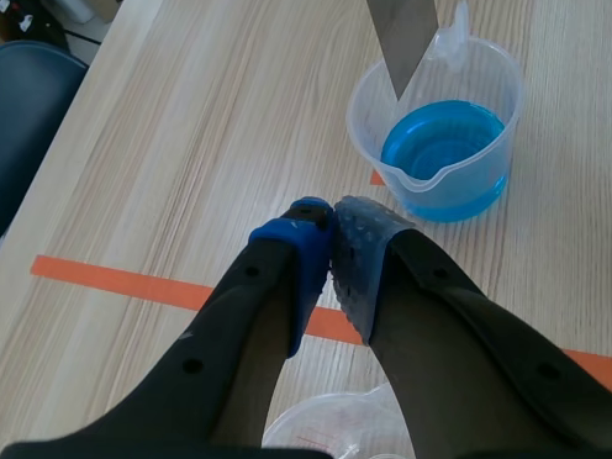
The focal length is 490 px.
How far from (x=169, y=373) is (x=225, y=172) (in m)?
0.359

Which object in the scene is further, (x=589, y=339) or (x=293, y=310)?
(x=589, y=339)

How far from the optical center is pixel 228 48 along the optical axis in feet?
1.599

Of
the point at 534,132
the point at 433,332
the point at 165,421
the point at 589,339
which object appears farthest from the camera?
the point at 534,132

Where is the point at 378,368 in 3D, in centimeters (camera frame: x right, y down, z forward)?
(4.4, 8.5, 30.1)

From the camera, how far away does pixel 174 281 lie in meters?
0.386

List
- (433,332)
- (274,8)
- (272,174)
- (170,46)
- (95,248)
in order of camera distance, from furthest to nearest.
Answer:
(170,46), (274,8), (95,248), (272,174), (433,332)

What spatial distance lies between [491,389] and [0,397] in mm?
456

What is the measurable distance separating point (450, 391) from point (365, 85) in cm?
23.1

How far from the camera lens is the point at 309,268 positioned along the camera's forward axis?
0.113 metres

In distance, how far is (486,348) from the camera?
0.074 meters

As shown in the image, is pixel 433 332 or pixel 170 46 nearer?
pixel 433 332

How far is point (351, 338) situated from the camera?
0.313 m

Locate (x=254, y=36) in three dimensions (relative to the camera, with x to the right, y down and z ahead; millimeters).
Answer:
(-51, -193, 481)

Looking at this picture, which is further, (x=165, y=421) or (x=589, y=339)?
(x=589, y=339)

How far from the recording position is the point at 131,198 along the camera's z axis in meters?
0.448

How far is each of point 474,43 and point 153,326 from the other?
298 mm

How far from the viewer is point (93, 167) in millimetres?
489

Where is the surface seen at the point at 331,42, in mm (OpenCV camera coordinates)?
(23, -169, 437)

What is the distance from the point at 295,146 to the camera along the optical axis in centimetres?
40.0

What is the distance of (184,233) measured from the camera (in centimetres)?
40.5

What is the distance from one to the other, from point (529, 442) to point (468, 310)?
0.075 feet

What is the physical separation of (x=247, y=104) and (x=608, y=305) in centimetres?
32.0
